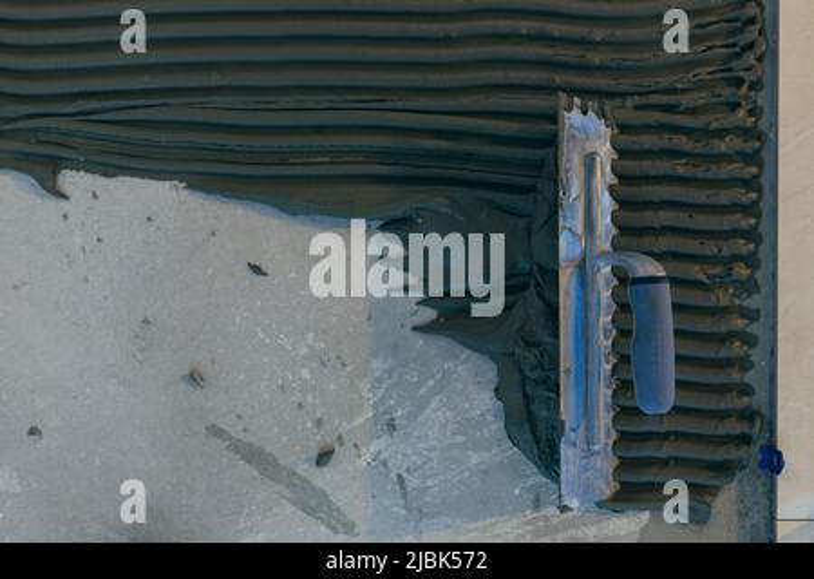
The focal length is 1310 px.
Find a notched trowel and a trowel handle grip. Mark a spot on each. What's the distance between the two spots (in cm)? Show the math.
Notched trowel: pixel (599, 308), depth: about 106.5 cm
Trowel handle grip: pixel (652, 344), depth: about 98.6 cm
Gap across the image: about 3.8 cm
Depth gap = 106.5 - 98.6 = 7.9 cm
Total distance = sqrt(gap across the image^2 + depth gap^2) = sqrt(3.8^2 + 7.9^2) = 8.8 cm
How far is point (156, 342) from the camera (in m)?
1.174
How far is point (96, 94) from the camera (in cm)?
115.6
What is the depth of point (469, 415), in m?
1.186
